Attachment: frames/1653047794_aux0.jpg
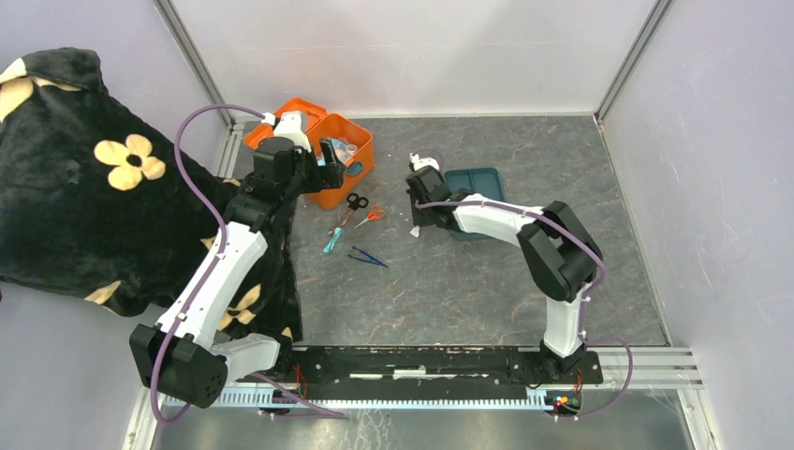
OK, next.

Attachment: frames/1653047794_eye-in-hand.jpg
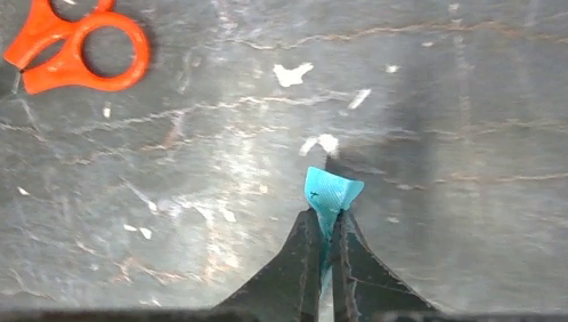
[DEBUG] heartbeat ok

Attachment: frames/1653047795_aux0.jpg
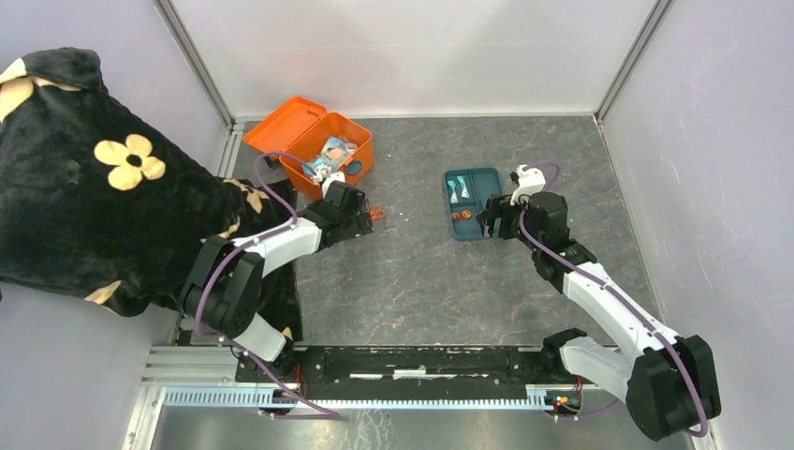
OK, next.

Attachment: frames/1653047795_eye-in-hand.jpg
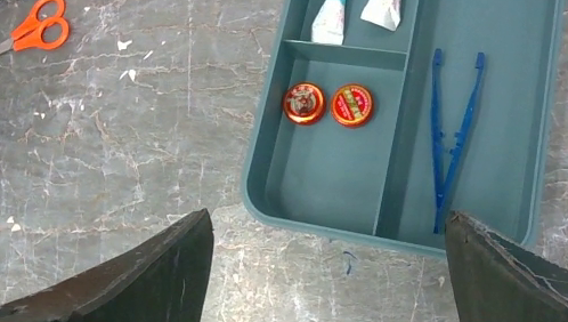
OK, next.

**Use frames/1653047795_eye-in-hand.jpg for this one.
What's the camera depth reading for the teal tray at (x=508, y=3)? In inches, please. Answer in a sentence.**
The range from the camera to the teal tray at (x=508, y=3) is 11 in.

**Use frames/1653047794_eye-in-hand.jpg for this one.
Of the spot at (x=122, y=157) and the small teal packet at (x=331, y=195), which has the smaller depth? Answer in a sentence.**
Comparing the spot at (x=122, y=157) with the small teal packet at (x=331, y=195), the nearer to the camera is the small teal packet at (x=331, y=195).

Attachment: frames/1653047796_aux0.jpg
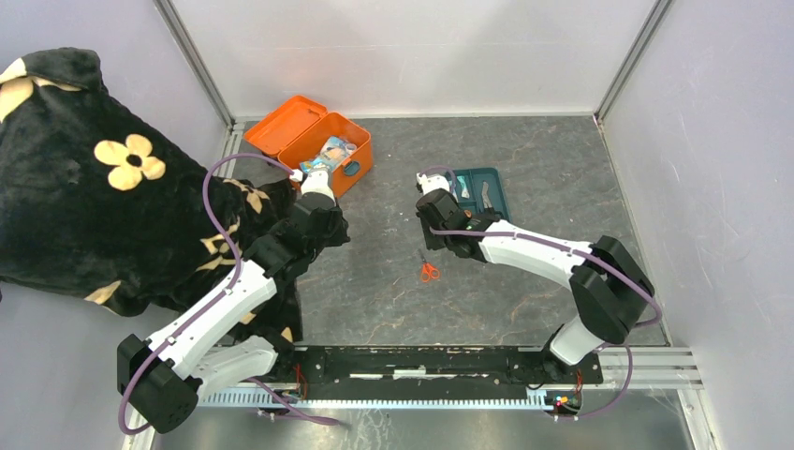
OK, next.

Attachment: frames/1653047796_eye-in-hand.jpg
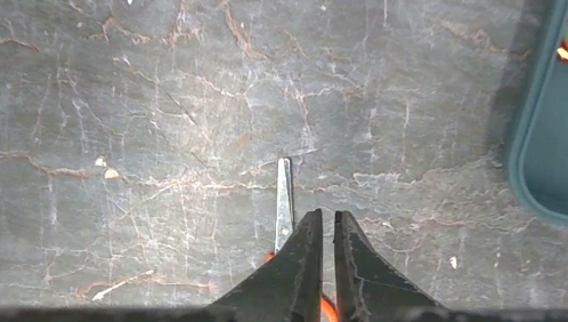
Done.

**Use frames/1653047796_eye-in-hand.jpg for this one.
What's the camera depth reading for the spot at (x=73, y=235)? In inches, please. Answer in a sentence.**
The spot at (x=73, y=235) has a depth from the camera of 10 in.

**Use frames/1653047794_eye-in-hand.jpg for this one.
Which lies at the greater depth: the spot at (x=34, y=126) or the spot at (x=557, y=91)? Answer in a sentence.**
Out of the spot at (x=34, y=126) and the spot at (x=557, y=91), the one further from the camera is the spot at (x=34, y=126).

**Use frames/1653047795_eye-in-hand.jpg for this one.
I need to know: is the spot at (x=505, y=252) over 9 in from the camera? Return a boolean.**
False

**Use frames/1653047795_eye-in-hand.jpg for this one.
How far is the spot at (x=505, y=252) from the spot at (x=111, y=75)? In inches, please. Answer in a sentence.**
The distance separating the spot at (x=505, y=252) and the spot at (x=111, y=75) is roughly 12 in.

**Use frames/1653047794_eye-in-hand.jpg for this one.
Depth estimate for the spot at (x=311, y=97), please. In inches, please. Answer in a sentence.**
In camera coordinates, the spot at (x=311, y=97) has a depth of 6 in.

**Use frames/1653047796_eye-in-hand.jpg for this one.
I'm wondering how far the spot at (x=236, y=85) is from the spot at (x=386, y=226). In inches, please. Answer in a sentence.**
The distance from the spot at (x=386, y=226) to the spot at (x=236, y=85) is 4 in.

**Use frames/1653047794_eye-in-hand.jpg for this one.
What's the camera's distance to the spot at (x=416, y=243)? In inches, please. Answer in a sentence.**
The range from the camera to the spot at (x=416, y=243) is 6 in.

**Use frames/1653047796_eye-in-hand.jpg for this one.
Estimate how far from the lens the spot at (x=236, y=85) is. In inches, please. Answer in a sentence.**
From where the picture was taken, the spot at (x=236, y=85) is about 9 in away.

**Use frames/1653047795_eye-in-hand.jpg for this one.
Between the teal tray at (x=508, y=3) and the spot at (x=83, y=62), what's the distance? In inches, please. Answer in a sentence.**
The spot at (x=83, y=62) lies at a distance from the teal tray at (x=508, y=3) of about 11 in.

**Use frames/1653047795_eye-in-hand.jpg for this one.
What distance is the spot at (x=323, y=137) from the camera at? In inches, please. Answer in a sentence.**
The camera is separated from the spot at (x=323, y=137) by 12 in.

